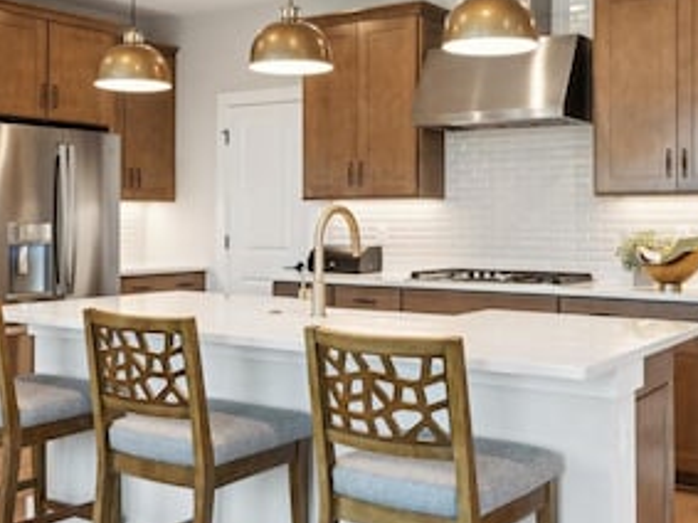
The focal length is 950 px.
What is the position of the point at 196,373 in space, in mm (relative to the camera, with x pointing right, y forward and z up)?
(-416, 2639, -304)

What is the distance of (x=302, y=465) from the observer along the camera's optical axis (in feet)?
9.98

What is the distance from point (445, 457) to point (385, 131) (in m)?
3.72

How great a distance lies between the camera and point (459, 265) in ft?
19.5

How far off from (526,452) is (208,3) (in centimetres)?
502

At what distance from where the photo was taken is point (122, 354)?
2850 mm

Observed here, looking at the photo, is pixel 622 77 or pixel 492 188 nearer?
pixel 622 77

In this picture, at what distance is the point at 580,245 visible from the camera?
5.45 m

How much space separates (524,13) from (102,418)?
179 cm

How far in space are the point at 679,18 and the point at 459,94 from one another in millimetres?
1238

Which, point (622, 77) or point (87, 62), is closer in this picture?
point (622, 77)

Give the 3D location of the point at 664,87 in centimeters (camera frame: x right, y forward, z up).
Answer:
(159, 471, 88)

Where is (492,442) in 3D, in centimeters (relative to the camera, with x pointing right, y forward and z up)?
(40, 265, -50)

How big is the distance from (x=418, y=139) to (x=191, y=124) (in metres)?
2.23

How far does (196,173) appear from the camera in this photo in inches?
283

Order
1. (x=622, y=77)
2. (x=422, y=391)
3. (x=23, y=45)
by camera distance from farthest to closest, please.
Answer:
(x=23, y=45) > (x=622, y=77) > (x=422, y=391)

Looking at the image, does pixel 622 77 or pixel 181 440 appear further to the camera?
pixel 622 77

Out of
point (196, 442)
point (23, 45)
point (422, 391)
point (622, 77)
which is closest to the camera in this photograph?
point (422, 391)

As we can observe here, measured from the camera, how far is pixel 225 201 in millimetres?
7011

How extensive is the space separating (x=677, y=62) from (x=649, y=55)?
0.48 feet

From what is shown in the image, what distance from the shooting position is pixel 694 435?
440 cm

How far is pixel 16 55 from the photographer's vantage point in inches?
224

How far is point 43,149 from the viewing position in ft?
18.7
